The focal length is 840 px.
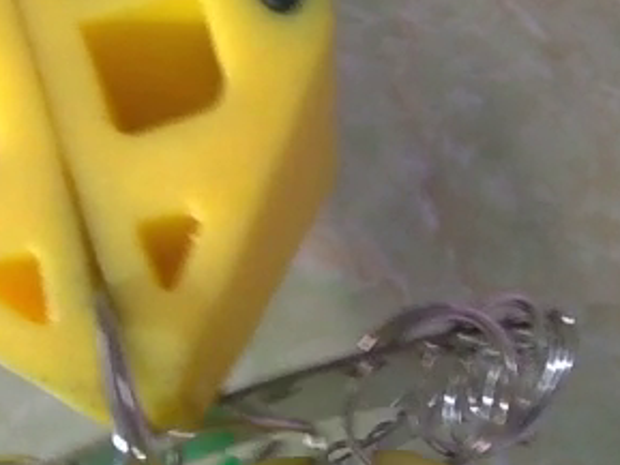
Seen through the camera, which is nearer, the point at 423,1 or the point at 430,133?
the point at 430,133

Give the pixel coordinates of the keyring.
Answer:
(481, 382)

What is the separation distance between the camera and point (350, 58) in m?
0.36

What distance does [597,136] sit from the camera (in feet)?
1.13

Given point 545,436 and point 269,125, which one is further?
point 545,436

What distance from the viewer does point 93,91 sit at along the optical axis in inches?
2.64

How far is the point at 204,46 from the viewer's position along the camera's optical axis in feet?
0.24

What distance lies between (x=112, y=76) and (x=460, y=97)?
29.7cm

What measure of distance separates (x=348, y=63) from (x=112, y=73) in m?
0.30

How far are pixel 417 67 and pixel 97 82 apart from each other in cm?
30.7

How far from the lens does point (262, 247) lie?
0.242 feet

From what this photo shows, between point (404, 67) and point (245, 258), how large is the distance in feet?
0.99

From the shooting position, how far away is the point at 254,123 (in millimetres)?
68

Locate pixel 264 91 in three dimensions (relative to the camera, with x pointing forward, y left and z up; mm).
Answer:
(68, 4, 12)

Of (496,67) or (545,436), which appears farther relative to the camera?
(496,67)

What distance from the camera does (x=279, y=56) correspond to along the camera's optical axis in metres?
0.07

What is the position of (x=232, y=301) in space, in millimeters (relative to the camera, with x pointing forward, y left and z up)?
(72, 7, -6)

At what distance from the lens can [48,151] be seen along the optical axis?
6.6cm
